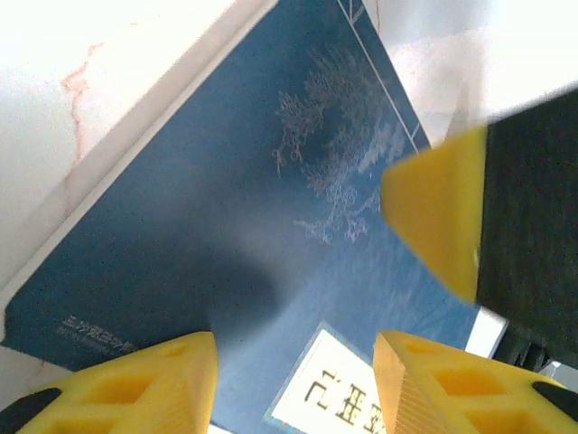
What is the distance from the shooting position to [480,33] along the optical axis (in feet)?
0.566

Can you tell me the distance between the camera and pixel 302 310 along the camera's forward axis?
11.8 centimetres

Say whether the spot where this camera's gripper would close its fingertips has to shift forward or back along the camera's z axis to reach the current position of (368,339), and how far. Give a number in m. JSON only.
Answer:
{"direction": "forward", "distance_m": 0.051}

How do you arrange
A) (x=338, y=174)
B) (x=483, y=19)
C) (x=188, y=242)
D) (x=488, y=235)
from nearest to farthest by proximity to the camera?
(x=488, y=235) → (x=188, y=242) → (x=338, y=174) → (x=483, y=19)

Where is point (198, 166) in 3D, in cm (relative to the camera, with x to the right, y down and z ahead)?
(-2.3, -1.2, 8.9)

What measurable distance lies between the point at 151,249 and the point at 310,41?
74 mm

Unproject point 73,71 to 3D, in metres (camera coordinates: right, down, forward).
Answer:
(-0.045, -0.030, 0.074)

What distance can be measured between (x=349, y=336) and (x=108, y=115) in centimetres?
11.0

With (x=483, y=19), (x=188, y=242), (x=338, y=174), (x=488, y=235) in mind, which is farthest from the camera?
(x=483, y=19)

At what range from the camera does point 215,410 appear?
103 millimetres

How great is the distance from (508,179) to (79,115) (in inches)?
3.38

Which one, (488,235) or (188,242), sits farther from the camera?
(188,242)

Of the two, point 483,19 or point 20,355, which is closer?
point 20,355

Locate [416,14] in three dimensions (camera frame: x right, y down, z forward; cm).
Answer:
(5.1, -8.1, 14.0)

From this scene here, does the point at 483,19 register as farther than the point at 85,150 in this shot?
Yes

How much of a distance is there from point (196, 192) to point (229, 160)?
0.040 ft

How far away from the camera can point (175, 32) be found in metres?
0.085

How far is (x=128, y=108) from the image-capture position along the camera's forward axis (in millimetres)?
82

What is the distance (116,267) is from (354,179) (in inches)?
3.15

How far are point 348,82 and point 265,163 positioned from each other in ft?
0.136

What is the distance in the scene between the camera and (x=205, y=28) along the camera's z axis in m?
0.090

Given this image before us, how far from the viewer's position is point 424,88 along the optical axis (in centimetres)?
15.1

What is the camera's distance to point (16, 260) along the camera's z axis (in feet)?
0.239

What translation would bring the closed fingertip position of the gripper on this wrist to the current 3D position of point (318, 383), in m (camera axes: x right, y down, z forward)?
(0.009, 0.026, 0.036)

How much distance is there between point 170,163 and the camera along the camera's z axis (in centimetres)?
8.5

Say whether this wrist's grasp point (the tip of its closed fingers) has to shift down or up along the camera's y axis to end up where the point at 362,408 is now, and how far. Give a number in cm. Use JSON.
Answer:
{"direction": "down", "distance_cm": 4.6}

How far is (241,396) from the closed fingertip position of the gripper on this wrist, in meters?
0.030
